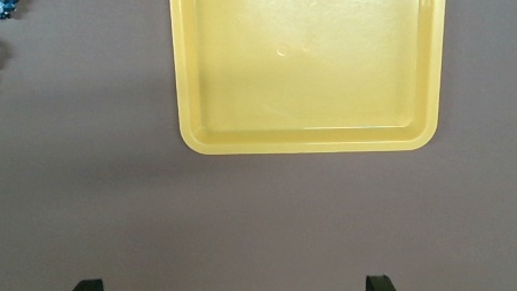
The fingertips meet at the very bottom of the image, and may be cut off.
up/down in my cam frame to face the yellow tray seen at x=310, y=38
[A] up [B] down
A
From this vantage point, how far off is the yellow tray seen at x=310, y=38?
[A] 1109 millimetres [B] 2156 millimetres [C] 570 millimetres [D] 293 millimetres
C
Tell me the sideways offset of the yellow tray seen at x=310, y=38 relative to the end effector.
[A] 73 millimetres right [B] 73 millimetres left
A
